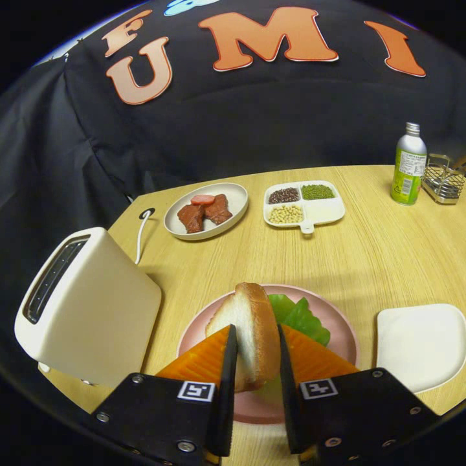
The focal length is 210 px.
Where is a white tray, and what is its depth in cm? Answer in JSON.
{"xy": [324, 211], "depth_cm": 38.4}
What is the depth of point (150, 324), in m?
0.248
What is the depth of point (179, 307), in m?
0.288
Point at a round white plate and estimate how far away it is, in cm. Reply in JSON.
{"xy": [232, 189], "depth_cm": 50.7}
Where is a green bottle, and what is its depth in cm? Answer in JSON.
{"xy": [411, 151], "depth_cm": 27.4}
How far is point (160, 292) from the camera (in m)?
0.295
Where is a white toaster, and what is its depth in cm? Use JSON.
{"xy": [88, 309], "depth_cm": 15.7}
